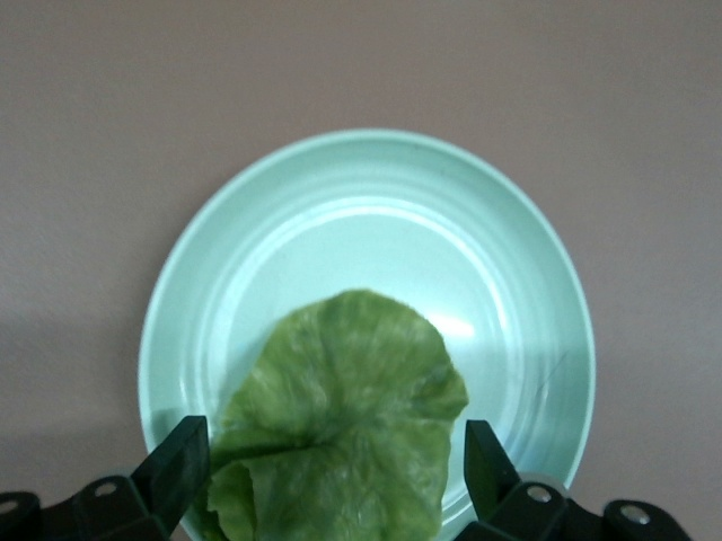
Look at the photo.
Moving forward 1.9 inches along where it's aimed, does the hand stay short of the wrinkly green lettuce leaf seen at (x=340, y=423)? Nope
